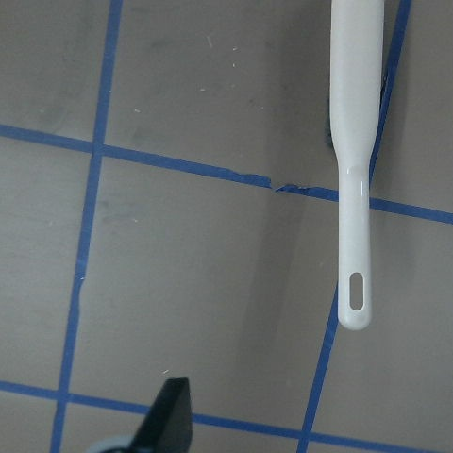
(1) how far forward along the approach axis is the white brush handle at pixel [358, 19] relative to the finger tips
Measure in cm.
Solution: 17.8 centimetres
(2) What left-right shift would put the TCP in line with the white brush handle at pixel [358, 19]? Measure in cm.
Solution: 3.7 centimetres to the right
(3) As seen by the hand camera, should the hand move up or down to line up on the white brush handle at pixel [358, 19]?
Solution: Up
